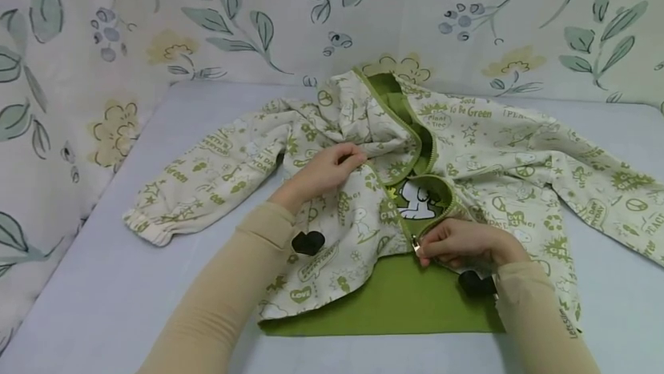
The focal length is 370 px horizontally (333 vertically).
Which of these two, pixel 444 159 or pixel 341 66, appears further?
pixel 341 66

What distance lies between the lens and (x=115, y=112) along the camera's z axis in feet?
2.19

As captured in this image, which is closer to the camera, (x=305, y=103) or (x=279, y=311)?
(x=279, y=311)

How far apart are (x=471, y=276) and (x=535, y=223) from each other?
15.2 centimetres

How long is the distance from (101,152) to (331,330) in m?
0.47

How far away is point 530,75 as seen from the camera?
0.66 meters

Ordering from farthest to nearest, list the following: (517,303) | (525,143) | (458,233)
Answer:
(525,143) > (458,233) > (517,303)

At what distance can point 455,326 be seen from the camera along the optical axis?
0.48 m

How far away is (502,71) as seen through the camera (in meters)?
0.65

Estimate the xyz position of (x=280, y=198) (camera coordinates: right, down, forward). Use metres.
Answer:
(-0.060, 0.015, 0.475)

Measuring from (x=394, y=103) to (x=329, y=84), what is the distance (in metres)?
0.13

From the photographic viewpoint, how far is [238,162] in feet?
2.14

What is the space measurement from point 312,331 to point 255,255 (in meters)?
0.15

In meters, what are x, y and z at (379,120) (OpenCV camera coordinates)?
(0.072, -0.112, 0.562)

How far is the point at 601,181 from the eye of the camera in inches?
22.70

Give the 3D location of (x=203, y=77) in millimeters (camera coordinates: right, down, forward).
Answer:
(-250, -242, 786)

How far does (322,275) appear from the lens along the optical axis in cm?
49.3

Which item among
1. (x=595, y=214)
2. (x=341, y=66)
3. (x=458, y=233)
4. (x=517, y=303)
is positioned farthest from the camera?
(x=341, y=66)

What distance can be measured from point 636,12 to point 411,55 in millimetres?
366

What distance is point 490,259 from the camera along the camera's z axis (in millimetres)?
459

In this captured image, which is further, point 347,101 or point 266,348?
point 347,101

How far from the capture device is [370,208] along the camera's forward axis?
501 mm

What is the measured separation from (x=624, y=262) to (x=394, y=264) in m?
0.34
